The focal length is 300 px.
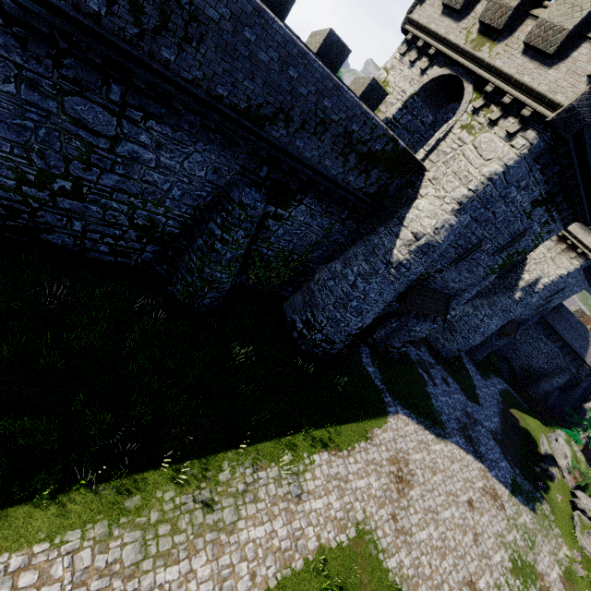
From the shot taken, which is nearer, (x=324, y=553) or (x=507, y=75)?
(x=324, y=553)

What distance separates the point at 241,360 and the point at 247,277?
539cm

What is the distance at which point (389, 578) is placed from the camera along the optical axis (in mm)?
11125

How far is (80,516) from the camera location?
724 centimetres

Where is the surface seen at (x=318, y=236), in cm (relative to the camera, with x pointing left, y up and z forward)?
(-118, 305, 1536)

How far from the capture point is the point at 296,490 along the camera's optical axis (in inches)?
437

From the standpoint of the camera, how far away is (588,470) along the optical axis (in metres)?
27.5

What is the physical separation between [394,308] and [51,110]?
17163 mm

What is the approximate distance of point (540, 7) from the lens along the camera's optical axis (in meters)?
10.6

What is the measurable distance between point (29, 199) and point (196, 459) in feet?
32.6

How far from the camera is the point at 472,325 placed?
28.1 meters

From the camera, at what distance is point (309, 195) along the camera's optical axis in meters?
12.7

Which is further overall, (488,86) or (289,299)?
(289,299)

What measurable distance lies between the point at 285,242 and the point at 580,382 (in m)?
45.1

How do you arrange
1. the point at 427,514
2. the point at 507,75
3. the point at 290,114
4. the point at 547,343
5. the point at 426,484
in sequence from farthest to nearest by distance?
the point at 547,343 → the point at 426,484 → the point at 427,514 → the point at 507,75 → the point at 290,114

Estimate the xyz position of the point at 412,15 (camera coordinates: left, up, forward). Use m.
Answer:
(-5.74, 13.78, 14.53)

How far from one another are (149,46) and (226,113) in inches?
90.5

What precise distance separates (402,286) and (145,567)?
13.5 m

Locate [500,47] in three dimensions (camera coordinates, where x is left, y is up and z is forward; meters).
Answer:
(-7.82, 9.49, 11.30)

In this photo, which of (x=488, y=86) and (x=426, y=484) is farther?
(x=426, y=484)

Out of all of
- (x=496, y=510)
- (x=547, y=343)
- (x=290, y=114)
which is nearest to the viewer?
(x=290, y=114)

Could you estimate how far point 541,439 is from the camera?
1187 inches

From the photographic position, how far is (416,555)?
12.5 m
